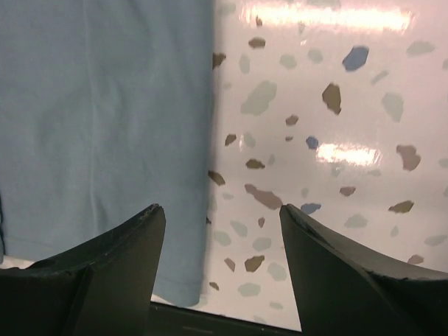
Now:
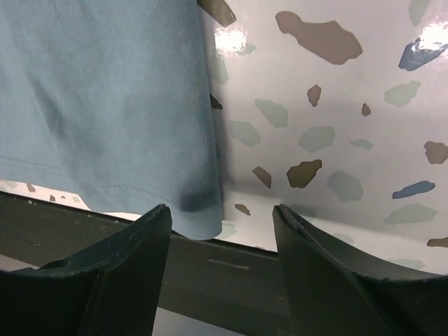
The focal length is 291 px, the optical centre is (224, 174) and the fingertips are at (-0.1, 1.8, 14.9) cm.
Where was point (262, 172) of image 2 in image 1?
[230, 261]
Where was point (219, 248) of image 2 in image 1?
[193, 316]
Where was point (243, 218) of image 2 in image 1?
[214, 292]
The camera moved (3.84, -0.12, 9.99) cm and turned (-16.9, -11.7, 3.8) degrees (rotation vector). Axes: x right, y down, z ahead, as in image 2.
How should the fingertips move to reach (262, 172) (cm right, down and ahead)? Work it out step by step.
Same point in image 1: (230, 261)
Lens distortion: small
With the camera's turn undone = (230, 261) rotated by (16.9, 11.7, -3.8) degrees = (292, 171)
Parallax in x = 292 - 262 = 30 px
Pixels from centre = 292 - 224 = 68 px
Depth = (focal length × move right - pixels from centre × move ahead) / parallax = (291 × 3.84 - 68 × 9.99) / 30 = (1117.44 - 679.32) / 30 = 438.12 / 30 = 14.6 cm
Right of the camera = (x - centre x) × depth / focal length = (262 - 224) × 14.6 / 291 = 1.9 cm
Down from the camera = (y - centre y) × depth / focal length = (172 - 174) × 14.6 / 291 = -0.1 cm
Offset = (right, down, depth) - fingertips = (1.9, -0.1, 14.6) - (-0.1, 1.8, 14.9) = (2.0, -1.9, -0.3) cm
Is that point where the fingertips would close? maybe
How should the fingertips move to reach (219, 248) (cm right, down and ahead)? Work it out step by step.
Same point in image 1: (193, 316)
Lens distortion: small
With the camera's turn undone = (193, 316) rotated by (16.9, 11.7, -3.8) degrees = (259, 220)
Parallax in x = 259 - 219 = 40 px
Pixels from centre = 259 - 224 = 35 px
Depth = (focal length × move right - pixels from centre × move ahead) / parallax = (291 × 3.84 - 35 × 9.99) / 40 = (1117.44 - 349.65) / 40 = 767.79 / 40 = 19.2 cm
Right of the camera = (x - centre x) × depth / focal length = (219 - 224) × 19.2 / 291 = -0.3 cm
Down from the camera = (y - centre y) × depth / focal length = (248 - 174) × 19.2 / 291 = 4.9 cm
Offset = (right, down, depth) - fingertips = (-0.3, 4.9, 19.2) - (-0.1, 1.8, 14.9) = (-0.2, 3.1, 4.3) cm
Is that point where the fingertips would close? no
